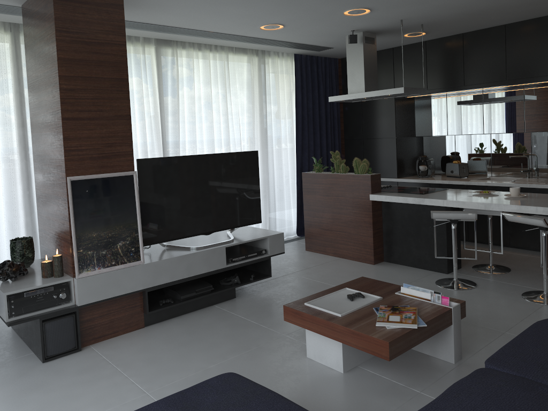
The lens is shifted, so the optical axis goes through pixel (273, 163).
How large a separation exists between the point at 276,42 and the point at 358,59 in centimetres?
102

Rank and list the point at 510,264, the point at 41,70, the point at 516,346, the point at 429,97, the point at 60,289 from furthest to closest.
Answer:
1. the point at 429,97
2. the point at 510,264
3. the point at 41,70
4. the point at 60,289
5. the point at 516,346

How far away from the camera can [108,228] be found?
134 inches

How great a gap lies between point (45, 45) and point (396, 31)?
372 cm

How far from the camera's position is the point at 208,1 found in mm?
3911

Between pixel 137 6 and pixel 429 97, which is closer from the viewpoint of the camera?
pixel 137 6

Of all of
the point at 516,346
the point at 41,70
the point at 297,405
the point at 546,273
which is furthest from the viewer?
the point at 546,273

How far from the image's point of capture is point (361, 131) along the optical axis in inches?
273

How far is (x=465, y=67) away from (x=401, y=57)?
927 millimetres

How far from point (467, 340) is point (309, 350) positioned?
1.08 metres

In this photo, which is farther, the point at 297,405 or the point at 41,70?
the point at 41,70

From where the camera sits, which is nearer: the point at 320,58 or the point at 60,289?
the point at 60,289

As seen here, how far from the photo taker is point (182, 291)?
151 inches

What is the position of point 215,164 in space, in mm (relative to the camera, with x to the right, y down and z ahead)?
(-518, 11, 4218)

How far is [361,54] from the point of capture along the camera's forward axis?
536 centimetres

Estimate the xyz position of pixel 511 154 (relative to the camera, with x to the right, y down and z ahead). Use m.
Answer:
(3.02, -0.11, 6.01)

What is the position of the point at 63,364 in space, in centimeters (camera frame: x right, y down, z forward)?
(-137, 131, 307)

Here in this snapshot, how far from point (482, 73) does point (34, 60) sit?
4.70 m

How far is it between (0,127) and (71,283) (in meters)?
1.91

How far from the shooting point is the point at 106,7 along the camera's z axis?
11.2 feet

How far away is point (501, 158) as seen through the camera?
6.11 m

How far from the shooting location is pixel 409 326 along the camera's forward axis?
2547 mm

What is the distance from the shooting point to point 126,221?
11.5 feet
